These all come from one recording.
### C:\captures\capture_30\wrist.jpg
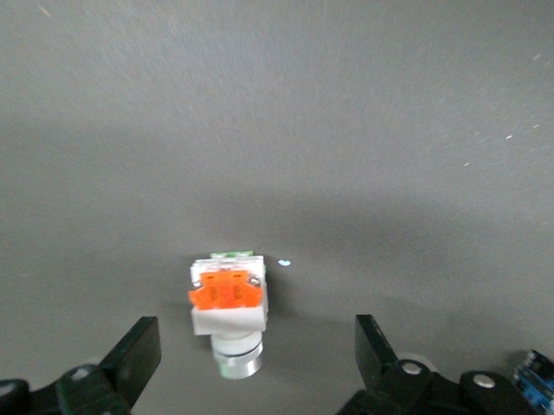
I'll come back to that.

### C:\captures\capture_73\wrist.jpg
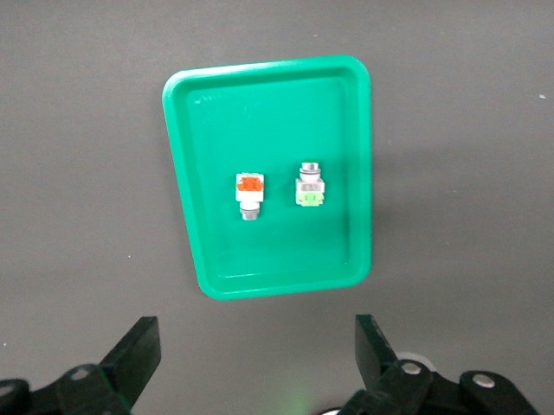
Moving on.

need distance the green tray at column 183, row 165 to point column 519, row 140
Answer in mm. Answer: Approx. 484 millimetres
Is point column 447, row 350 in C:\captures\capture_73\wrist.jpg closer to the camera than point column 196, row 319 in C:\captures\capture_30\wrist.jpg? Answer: No
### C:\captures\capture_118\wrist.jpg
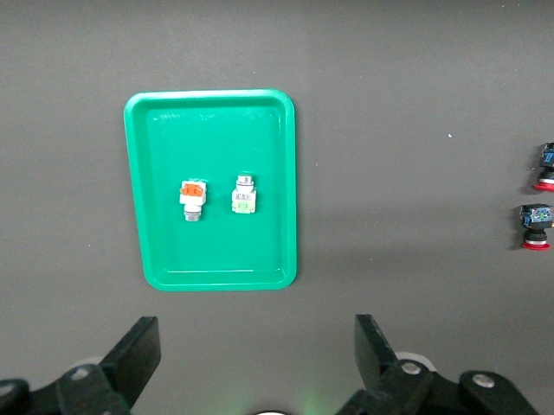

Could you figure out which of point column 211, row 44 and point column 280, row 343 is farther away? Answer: Point column 280, row 343
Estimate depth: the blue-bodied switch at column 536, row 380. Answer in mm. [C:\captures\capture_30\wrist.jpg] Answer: Approx. 193 millimetres
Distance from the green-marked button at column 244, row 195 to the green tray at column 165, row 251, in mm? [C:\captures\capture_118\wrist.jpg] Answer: Approx. 182 millimetres
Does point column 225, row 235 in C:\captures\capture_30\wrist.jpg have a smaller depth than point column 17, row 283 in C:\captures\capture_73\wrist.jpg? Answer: Yes
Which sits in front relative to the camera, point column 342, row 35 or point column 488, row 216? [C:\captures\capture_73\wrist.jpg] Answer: Point column 342, row 35
